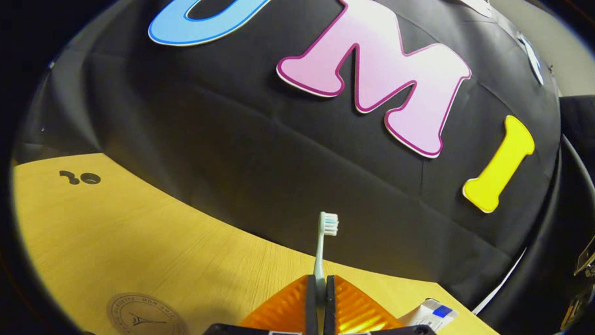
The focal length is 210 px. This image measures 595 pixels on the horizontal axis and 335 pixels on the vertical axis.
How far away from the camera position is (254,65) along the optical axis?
0.32 metres

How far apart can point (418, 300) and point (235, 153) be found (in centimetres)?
54.7

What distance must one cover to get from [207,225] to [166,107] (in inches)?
11.27

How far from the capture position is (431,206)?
0.38 m

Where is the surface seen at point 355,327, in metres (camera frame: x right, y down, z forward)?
(0.023, 0.080, 0.064)

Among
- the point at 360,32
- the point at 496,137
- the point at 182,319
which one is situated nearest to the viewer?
the point at 182,319

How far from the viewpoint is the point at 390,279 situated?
1.374 ft

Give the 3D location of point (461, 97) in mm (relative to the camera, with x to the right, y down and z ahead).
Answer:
(346, -188, 327)

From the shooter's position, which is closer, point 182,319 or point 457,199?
point 182,319

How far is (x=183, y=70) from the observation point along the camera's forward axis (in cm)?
31.9

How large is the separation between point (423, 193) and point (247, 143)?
370 millimetres

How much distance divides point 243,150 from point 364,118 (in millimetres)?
224

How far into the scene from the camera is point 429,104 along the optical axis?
1.098ft

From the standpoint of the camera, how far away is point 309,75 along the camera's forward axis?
1.055 ft

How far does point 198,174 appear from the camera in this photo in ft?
1.28

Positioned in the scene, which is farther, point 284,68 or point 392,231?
point 392,231

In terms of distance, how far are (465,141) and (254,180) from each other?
1.509 feet

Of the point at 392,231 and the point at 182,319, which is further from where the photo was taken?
the point at 392,231

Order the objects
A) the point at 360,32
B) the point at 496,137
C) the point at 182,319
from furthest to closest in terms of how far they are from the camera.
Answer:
the point at 496,137 > the point at 360,32 > the point at 182,319

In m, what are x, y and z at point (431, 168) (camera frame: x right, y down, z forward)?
(0.274, -0.003, 0.365)

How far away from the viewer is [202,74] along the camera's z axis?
12.74 inches

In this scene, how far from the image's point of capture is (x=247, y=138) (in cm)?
36.3

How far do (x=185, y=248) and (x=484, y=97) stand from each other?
713mm
